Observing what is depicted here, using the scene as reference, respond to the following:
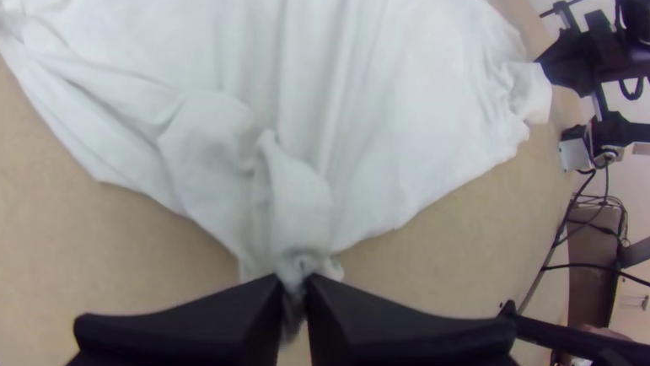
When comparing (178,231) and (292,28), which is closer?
(178,231)

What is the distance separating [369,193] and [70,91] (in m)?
0.22

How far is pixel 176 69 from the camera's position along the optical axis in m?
0.16

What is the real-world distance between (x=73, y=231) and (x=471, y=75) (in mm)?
377

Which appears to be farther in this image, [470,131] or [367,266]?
[470,131]

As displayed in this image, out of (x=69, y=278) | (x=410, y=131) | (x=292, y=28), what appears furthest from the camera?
(x=410, y=131)

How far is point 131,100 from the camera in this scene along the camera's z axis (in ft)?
0.48

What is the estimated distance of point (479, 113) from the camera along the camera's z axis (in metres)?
0.27

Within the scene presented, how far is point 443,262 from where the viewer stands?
0.24 meters

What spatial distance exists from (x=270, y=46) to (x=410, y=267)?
0.645 ft

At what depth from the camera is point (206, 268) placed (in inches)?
6.30

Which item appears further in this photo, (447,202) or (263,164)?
(447,202)

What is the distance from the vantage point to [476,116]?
0.27m

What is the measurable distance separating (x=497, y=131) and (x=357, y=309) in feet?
0.96

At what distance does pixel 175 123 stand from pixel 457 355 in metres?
0.18

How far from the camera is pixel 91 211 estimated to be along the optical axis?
0.13 m

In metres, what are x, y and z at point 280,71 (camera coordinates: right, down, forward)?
(-0.027, -0.073, 0.177)

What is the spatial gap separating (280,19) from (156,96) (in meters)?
0.10

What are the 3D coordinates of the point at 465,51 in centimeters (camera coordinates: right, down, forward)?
(16.3, -15.1, 28.0)

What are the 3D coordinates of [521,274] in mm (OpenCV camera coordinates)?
(258, 110, 301)

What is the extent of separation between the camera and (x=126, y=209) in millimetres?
143

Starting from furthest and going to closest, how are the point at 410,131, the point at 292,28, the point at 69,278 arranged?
the point at 410,131 → the point at 292,28 → the point at 69,278

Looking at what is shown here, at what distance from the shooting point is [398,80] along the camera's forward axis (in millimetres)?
233
